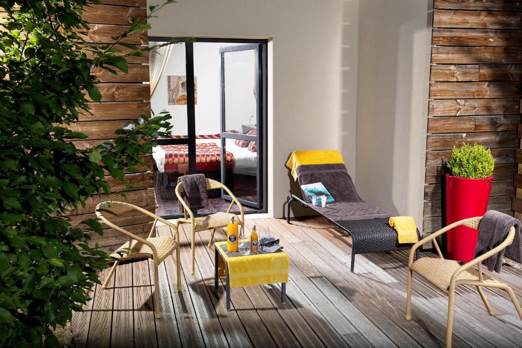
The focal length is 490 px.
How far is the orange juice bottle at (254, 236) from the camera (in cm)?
383.4
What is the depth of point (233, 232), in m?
3.834
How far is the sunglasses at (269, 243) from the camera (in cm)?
395.7
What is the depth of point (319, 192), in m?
5.750
